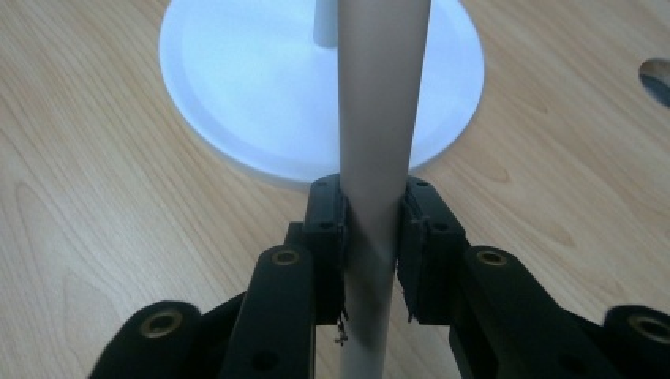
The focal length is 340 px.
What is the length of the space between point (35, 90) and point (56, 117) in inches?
0.95

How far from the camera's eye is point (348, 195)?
8.8 cm

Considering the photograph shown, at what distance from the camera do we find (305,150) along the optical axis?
0.627ft

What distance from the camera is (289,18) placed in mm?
230

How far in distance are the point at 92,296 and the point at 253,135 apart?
0.111 m

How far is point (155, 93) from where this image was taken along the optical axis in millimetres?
207

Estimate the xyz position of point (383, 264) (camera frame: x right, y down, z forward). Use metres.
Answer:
(0.013, 0.021, 0.095)

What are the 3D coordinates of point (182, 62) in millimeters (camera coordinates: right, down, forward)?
(-92, -77, 206)

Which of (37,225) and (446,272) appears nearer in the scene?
(446,272)

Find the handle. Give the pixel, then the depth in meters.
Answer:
(383,95), 0.070 meters

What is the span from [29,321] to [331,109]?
0.181 metres

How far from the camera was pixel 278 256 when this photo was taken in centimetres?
7.2

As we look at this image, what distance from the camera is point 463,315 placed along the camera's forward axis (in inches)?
2.85

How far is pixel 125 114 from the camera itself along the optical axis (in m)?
0.200

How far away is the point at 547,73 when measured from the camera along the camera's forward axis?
24.4 centimetres

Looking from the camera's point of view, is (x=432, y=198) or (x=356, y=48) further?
(x=432, y=198)

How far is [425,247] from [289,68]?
0.171m

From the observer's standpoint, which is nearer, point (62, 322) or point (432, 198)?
point (432, 198)
